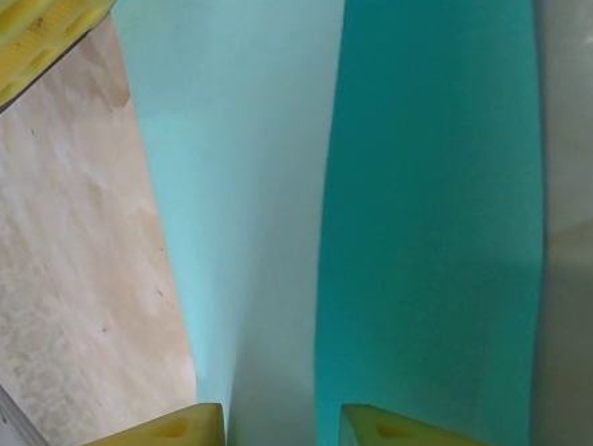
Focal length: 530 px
**Question:** Camera distance of point (185, 49)? Answer in a sentence.
**Answer:** It's about 4.2 inches away.

**Question:** Depth-wise, which is further back, point (424, 165) or point (85, 190)? Answer in a sentence.
**Answer:** Point (85, 190) is further.

**Question:** How distant is point (51, 355) from point (283, 4)? Tell me briefly.
**Answer:** Around 11.4 inches.

